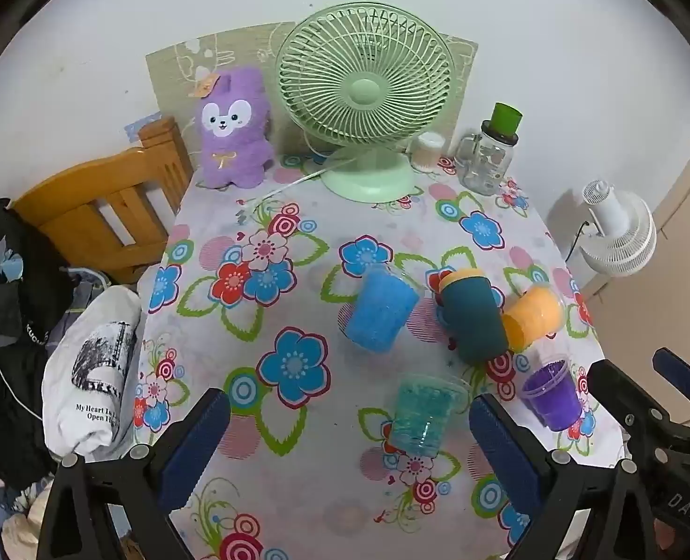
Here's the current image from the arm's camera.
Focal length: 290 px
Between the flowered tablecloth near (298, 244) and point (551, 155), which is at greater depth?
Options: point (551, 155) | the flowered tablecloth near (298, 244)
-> point (551, 155)
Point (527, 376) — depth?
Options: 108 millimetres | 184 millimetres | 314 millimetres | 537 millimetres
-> 314 millimetres
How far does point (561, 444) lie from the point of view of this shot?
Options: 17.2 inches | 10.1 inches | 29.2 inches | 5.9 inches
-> 10.1 inches
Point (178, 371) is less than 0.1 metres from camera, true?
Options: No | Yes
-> No
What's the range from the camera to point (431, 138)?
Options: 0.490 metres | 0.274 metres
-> 0.490 metres
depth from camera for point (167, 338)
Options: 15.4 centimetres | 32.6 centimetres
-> 32.6 centimetres
